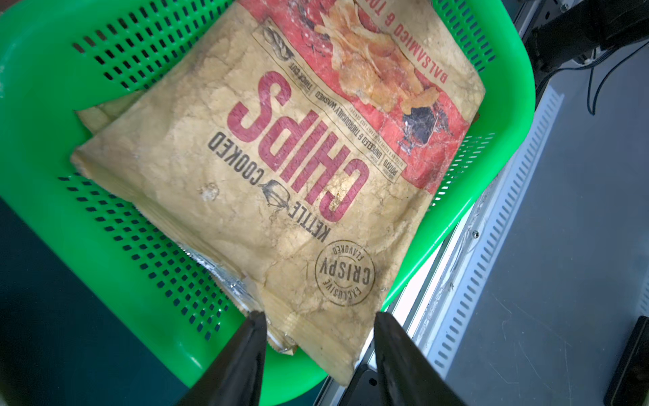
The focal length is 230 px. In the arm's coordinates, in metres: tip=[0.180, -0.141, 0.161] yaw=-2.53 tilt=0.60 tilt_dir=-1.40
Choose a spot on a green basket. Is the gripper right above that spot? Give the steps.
Green basket: pixel (82, 51)
Going straight down, the gripper lands at: (295, 282)
Offset right in the image ≈ -0.132 m
Offset up in the image ≈ 0.137 m
Image right, in the arm's axes = (cos(yaw), sin(yaw)) = (cos(-2.53), sin(-2.53)) = (-0.819, -0.574)
Image up, in the arm's axes = (-sin(yaw), cos(yaw)) = (0.574, -0.819)
Move = offset right × image right + offset up × image up = -0.132 × (-0.819, -0.574) + 0.137 × (0.574, -0.819) = (0.187, -0.036) m
New position = tip + move = (0.180, -0.141) + (0.187, -0.036) = (0.367, -0.177) m
Length of the move = √(0.187² + (-0.036)²) = 0.190 m
Lined up (within 0.02 m)? 0.190 ≥ 0.02, so no
